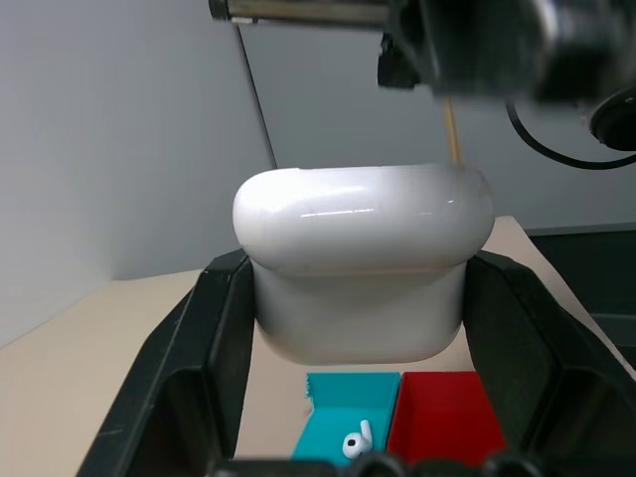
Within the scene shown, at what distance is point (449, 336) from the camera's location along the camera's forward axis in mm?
88

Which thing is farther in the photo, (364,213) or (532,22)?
(364,213)

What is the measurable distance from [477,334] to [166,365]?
6.3 cm

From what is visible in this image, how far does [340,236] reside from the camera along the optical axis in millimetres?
72

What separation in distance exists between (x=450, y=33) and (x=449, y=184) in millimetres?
25

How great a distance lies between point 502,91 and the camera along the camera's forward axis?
0.060m

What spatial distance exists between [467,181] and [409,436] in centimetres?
22.3

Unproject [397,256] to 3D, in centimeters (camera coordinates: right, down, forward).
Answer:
(1.5, 0.3, 7.4)

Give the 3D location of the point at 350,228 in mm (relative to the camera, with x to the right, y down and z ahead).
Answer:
(6, -2, 72)

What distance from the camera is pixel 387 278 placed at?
0.082 m

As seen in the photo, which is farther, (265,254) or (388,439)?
(388,439)

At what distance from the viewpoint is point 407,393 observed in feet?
0.858

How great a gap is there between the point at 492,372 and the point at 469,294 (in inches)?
0.73

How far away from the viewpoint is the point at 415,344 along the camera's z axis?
8.8 cm

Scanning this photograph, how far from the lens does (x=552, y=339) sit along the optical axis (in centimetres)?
6.1

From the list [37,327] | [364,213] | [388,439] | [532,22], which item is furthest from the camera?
[37,327]

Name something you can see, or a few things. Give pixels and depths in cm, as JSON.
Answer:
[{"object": "white case", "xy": [364, 263], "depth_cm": 7.5}]

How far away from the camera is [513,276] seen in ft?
0.244
